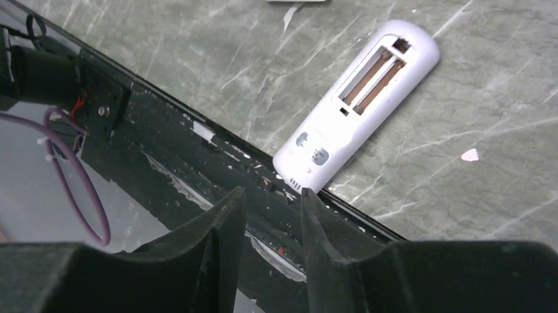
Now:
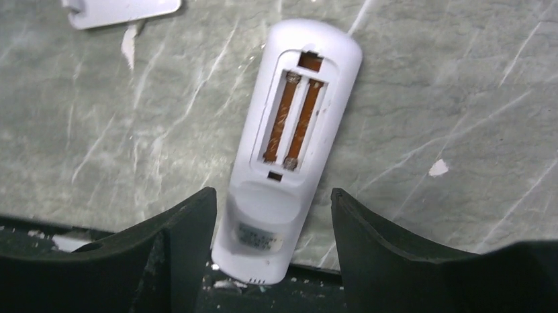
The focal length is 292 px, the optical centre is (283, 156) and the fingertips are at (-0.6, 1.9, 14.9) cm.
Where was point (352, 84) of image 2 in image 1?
[423, 71]
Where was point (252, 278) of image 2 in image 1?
[292, 179]
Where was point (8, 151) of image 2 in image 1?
[197, 62]
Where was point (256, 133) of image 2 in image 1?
[345, 79]
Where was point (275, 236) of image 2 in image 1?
[324, 153]
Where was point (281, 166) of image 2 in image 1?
[351, 108]
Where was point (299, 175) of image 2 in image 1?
[360, 117]
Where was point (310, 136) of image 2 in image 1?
[378, 94]
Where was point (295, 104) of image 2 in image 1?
[379, 73]
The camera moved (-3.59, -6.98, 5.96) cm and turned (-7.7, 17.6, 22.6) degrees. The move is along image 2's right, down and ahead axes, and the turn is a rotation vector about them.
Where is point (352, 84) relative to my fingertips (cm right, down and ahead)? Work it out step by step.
Same point in image 1: (423, 71)
Lens distortion: small
With the camera's turn undone = (423, 71) rotated by (7.7, -17.6, -22.6) degrees = (282, 5)
Disparity in y = 5 - 84 = -79 px
Pixels from centre = 5 - 156 = -151 px
Depth = (focal length × move down - pixels from centre × move ahead) / disparity = (292 × (-6.98) - (-151) × 5.96) / (-79) = (-2038.16 - (-899.96)) / (-79) = -1138.2 / (-79) = 14.4 cm
Right of the camera = (x - centre x) × depth / focal length = (352 - 283) × 14.4 / 292 = 3.4 cm
Down from the camera = (y - centre y) × depth / focal length = (84 - 156) × 14.4 / 292 = -3.6 cm
Offset = (right, down, depth) - fingertips = (3.4, -3.6, 14.4) - (-0.6, 1.9, 14.9) = (4.0, -5.5, -0.5) cm
Between the fingers? no
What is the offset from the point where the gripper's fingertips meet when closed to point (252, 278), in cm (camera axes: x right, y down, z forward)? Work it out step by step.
Same point in image 1: (292, 179)
Lens distortion: small
With the camera's turn undone = (292, 179) rotated by (7.7, -17.6, -22.6) degrees = (203, 153)
Disparity in y = 153 - 278 = -125 px
Pixels from centre = 153 - 156 = -3 px
Depth = (focal length × move down - pixels from centre × move ahead) / disparity = (292 × (-6.98) - (-3) × 5.96) / (-125) = (-2038.16 - (-17.88)) / (-125) = -2020.28 / (-125) = 16.2 cm
Right of the camera = (x - centre x) × depth / focal length = (252 - 283) × 16.2 / 292 = -1.7 cm
Down from the camera = (y - centre y) × depth / focal length = (278 - 156) × 16.2 / 292 = 6.8 cm
Offset = (right, down, depth) - fingertips = (-1.7, 6.8, 16.2) - (-0.6, 1.9, 14.9) = (-1.1, 4.9, 1.3) cm
Between the fingers? no
